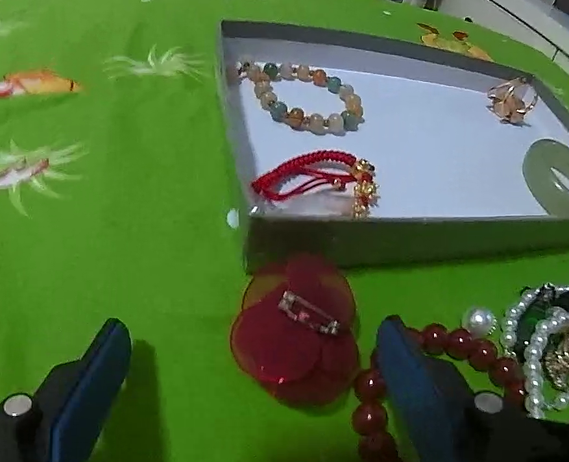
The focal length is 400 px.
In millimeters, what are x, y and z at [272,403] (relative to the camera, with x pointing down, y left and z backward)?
(56, 3, -121)

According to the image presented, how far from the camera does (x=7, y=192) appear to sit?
5.95 inches

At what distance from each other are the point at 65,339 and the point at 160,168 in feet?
0.299

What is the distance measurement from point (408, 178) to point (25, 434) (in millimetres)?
197

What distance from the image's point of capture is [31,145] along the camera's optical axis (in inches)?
6.80

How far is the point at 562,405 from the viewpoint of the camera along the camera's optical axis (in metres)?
0.130

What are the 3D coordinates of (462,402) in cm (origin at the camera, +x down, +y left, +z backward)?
(3.8, -4.0, -7.7)

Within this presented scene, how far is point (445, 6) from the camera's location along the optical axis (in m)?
0.790

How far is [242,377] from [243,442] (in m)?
0.022

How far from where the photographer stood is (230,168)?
16.1cm

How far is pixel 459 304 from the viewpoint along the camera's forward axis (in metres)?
0.160

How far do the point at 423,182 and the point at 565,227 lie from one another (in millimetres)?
86

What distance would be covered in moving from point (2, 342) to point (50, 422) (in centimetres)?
6.6

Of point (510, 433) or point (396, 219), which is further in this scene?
point (396, 219)

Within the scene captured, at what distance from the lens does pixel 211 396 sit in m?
0.119

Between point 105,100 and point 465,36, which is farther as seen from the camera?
point 465,36

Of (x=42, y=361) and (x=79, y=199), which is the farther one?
(x=79, y=199)

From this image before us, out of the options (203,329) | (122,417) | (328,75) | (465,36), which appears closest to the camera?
(122,417)

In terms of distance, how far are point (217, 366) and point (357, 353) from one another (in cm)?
4.6

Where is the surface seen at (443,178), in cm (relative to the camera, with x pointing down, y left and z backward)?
(-2.9, -9.0, -21.1)

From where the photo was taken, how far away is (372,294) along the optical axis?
15.5cm

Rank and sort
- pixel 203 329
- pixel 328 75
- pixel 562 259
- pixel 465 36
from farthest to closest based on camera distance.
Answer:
pixel 465 36 > pixel 328 75 > pixel 562 259 > pixel 203 329

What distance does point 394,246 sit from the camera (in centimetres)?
15.4
